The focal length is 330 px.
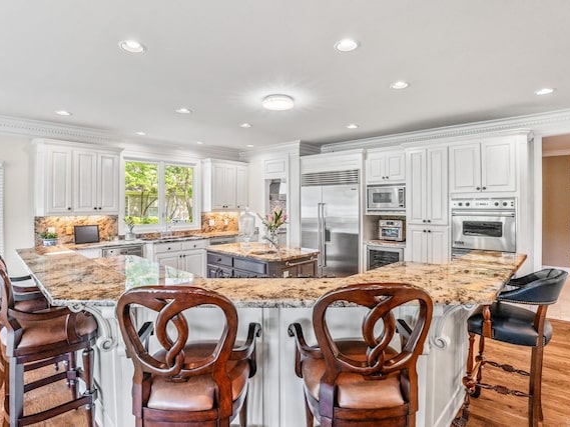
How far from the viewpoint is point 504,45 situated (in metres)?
2.32

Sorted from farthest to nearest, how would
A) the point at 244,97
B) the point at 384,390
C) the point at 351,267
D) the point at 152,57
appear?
the point at 351,267
the point at 244,97
the point at 152,57
the point at 384,390

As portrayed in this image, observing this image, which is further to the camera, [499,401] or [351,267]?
[351,267]

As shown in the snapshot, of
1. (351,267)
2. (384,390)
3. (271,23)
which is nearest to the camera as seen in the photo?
(384,390)

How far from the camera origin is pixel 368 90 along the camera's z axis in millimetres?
3219

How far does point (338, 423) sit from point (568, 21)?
263 centimetres

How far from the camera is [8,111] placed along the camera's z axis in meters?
3.94

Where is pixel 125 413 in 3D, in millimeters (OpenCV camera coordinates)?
(-827, 1041, 1719)

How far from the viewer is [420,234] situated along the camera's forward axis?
183 inches

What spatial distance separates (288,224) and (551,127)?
4.05 m

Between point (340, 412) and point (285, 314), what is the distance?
1.85 feet

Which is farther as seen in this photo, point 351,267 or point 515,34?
point 351,267

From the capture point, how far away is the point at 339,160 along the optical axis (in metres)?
5.49

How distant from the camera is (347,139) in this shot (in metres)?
5.73

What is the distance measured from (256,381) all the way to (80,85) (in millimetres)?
3012

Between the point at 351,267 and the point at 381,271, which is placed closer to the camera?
the point at 381,271

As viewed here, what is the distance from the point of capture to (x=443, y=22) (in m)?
2.04

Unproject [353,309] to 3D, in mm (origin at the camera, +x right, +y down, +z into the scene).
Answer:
(356, 502, 1725)

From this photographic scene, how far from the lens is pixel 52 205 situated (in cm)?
443

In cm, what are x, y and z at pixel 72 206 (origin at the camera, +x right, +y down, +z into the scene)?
(-297, -10, 463)

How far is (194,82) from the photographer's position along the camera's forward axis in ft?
9.91

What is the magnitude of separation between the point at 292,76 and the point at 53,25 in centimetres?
171

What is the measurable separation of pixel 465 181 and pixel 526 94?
125 centimetres
